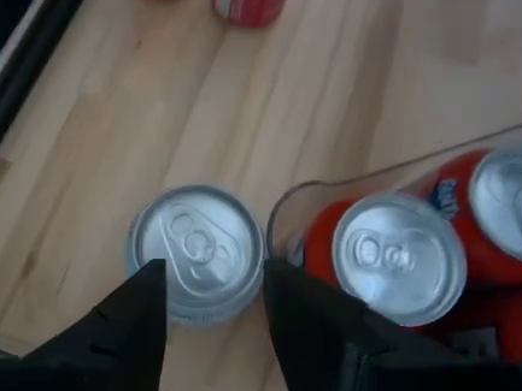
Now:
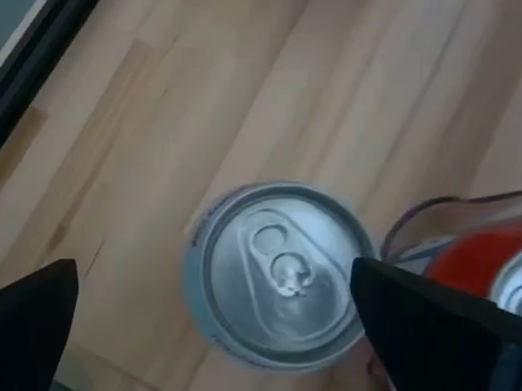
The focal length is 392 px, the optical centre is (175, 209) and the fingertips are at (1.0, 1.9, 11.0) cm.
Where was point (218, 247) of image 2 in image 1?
[146, 235]
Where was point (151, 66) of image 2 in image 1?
[95, 114]
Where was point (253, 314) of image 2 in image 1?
[176, 279]
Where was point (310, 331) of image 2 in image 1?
[219, 286]
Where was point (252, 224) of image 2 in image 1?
[169, 214]
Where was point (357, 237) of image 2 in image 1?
[243, 215]
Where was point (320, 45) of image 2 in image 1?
[233, 78]
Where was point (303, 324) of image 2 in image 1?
[213, 281]
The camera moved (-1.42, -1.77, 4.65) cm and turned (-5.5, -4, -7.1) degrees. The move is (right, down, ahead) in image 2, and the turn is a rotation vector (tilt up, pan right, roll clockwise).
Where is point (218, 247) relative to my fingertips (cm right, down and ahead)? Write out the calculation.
Match in image 1: (146, 235)
Lens distortion: small
Without the rotation = (146, 235) rotated by (5.5, 4, 7.1) degrees = (173, 195)
Disparity in y = 195 - 247 = -52 px
Pixels from centre = 195 - 209 = -14 px
Depth = (focal length * move down - pixels from centre * move ahead) / disparity = (392 * (-1.77) - (-14) * 4.65) / (-52) = (-693.84 - (-65.1)) / (-52) = -628.74 / (-52) = 12.1 cm
Right of the camera = (x - centre x) * depth / focal length = (218 - 175) * 12.1 / 392 = 1.3 cm
Down from the camera = (y - centre y) * depth / focal length = (247 - 209) * 12.1 / 392 = 1.2 cm
Offset = (right, down, depth) - fingertips = (1.3, 1.2, 12.1) - (1.0, 1.9, 11.0) = (0.3, -0.7, 1.1) cm
If I closed now, would that point be between the fingertips? maybe
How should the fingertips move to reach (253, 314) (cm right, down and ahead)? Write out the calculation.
Match in image 1: (176, 279)
Lens distortion: small
Without the rotation = (176, 279) rotated by (5.5, 4, 7.1) degrees = (197, 242)
Disparity in y = 242 - 314 = -72 px
Pixels from centre = 242 - 209 = 33 px
Depth = (focal length * move down - pixels from centre * move ahead) / disparity = (392 * (-1.77) - 33 * 4.65) / (-72) = (-693.84 - 153.45) / (-72) = -847.29 / (-72) = 11.8 cm
Right of the camera = (x - centre x) * depth / focal length = (253 - 175) * 11.8 / 392 = 2.3 cm
Down from the camera = (y - centre y) * depth / focal length = (314 - 209) * 11.8 / 392 = 3.2 cm
Offset = (right, down, depth) - fingertips = (2.3, 3.2, 11.8) - (1.0, 1.9, 11.0) = (1.3, 1.3, 0.8) cm
If I closed now, would that point be between the fingertips? maybe
